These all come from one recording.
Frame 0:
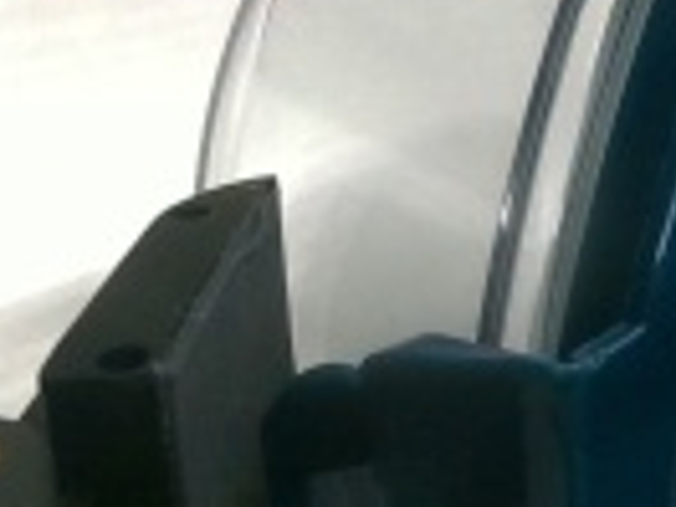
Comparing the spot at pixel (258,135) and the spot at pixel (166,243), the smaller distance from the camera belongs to the spot at pixel (166,243).
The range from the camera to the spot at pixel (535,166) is 8.8 cm.
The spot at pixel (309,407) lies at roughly 9.8 cm from the camera.
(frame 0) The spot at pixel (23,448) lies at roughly 7.7 cm from the camera.
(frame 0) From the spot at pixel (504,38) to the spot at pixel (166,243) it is 3.7 cm.
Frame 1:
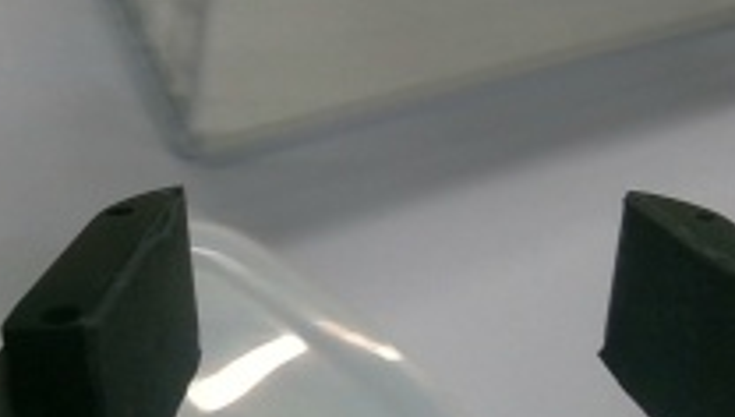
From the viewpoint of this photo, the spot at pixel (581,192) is 32.5 cm away.
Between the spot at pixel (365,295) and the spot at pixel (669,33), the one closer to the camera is the spot at pixel (365,295).
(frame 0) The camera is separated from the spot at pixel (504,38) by 10.6 cm.
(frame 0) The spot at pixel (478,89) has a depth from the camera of 10.8 cm.
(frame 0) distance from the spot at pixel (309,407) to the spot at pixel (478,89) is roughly 3.5 cm
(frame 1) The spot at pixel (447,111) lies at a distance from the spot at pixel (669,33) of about 13.8 cm.
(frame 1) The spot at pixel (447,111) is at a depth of 32.7 cm.
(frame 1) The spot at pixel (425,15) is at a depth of 33.5 cm.
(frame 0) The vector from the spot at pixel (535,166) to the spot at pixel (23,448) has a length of 4.3 cm.
